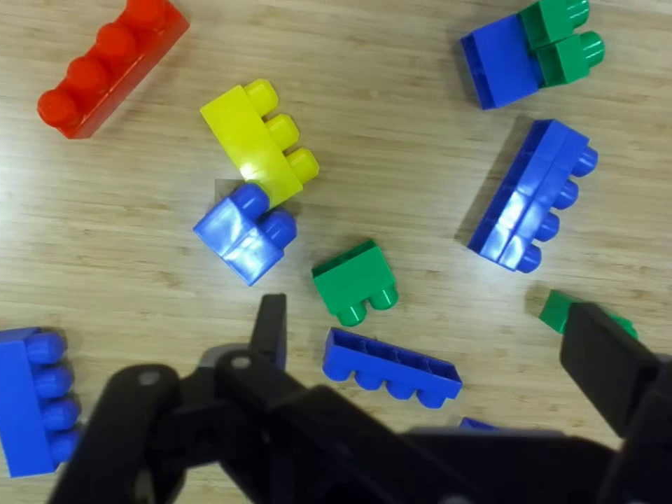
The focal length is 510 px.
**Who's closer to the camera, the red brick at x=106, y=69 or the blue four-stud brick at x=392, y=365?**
The red brick.

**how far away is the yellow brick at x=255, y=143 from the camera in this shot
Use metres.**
Around 0.398 m.

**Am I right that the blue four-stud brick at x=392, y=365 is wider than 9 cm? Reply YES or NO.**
NO.

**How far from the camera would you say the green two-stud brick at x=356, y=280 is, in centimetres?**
Around 43.6 cm.

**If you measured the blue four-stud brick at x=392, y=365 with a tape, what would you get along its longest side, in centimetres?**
Around 12.9 cm.

